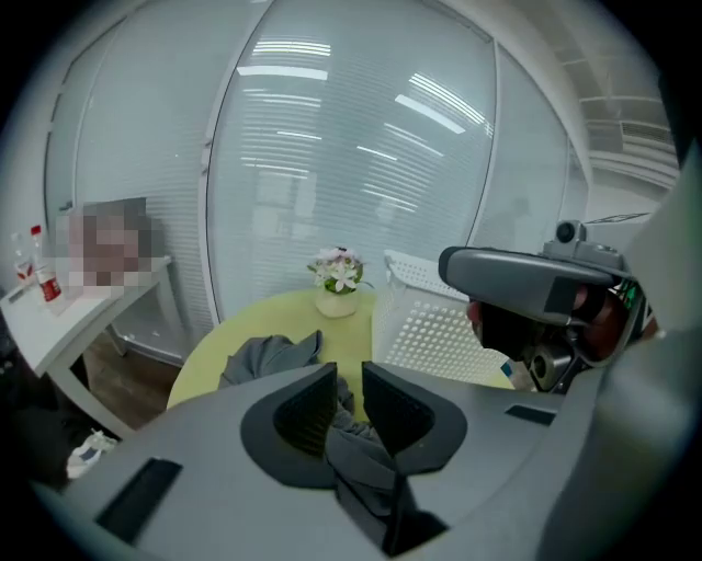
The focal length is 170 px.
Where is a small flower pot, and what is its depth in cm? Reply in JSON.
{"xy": [332, 305], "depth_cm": 45.5}
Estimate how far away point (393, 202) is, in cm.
58.5
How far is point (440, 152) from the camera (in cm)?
51.7
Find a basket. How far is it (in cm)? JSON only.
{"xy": [422, 330], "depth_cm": 26.5}
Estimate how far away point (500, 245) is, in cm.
74.3
